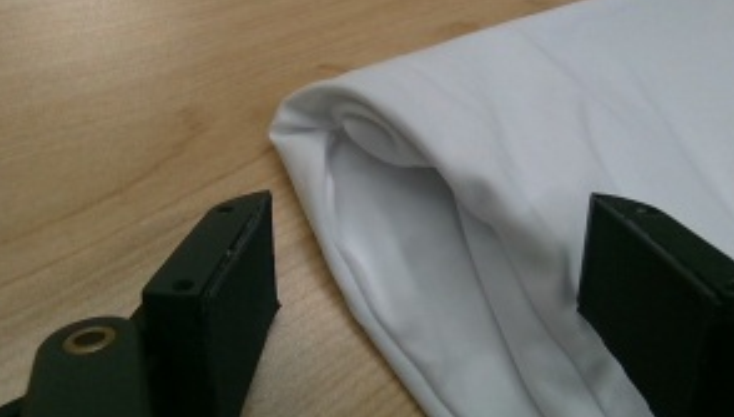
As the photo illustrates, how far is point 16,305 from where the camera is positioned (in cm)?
9.7

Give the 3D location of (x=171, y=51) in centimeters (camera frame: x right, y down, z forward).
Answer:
(-4.9, -3.9, 13.5)

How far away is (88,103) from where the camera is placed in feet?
0.401

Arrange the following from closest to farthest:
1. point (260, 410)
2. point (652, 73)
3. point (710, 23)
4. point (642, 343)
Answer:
point (642, 343)
point (260, 410)
point (652, 73)
point (710, 23)

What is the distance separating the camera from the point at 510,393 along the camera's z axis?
110 millimetres

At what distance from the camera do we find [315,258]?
0.380 ft

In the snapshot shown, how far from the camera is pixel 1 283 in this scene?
0.099 metres

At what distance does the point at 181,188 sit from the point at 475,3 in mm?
115

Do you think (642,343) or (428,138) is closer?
(642,343)

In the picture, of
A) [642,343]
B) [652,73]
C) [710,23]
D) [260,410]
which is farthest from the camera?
[710,23]

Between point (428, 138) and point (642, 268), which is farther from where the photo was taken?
point (428, 138)

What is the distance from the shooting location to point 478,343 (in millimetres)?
113

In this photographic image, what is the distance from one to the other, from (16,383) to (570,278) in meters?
0.097

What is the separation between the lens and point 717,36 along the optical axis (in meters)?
0.192

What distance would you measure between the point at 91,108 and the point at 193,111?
22 mm

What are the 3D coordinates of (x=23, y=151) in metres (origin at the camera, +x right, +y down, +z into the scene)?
(-0.071, -0.012, 0.113)

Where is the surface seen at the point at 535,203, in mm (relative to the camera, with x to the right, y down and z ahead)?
(32, -1, 103)

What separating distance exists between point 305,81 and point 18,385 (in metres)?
0.090

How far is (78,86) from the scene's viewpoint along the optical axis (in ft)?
0.406

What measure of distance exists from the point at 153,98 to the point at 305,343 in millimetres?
67

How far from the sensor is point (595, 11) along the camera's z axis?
17.8 centimetres

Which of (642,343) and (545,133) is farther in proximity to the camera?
(545,133)

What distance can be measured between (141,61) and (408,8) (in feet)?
0.263
